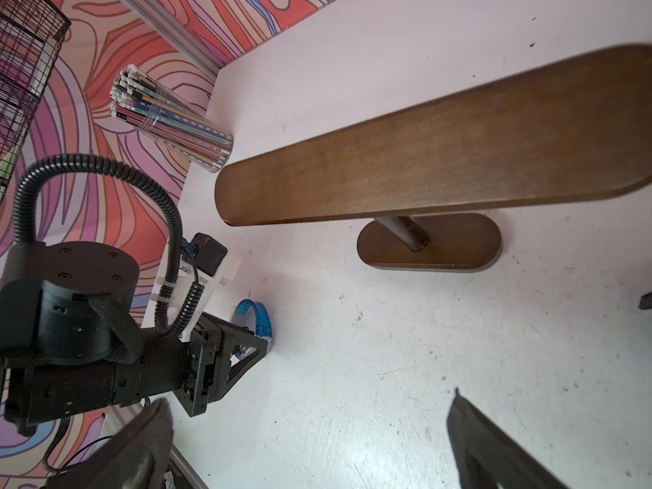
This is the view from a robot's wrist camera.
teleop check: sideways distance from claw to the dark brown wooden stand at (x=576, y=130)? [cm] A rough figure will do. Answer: Right: 9 cm
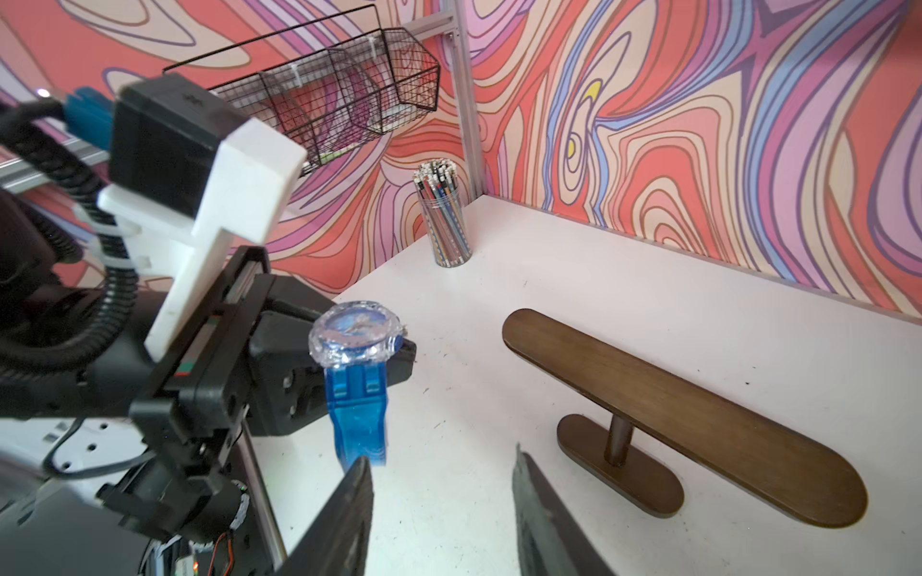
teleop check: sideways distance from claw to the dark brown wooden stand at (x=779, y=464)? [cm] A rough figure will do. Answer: Right: 21 cm
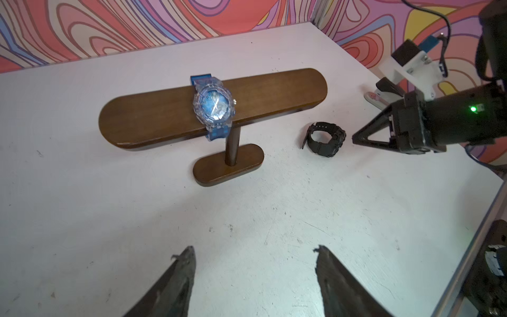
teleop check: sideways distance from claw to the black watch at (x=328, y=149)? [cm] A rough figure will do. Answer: Right: 14 cm
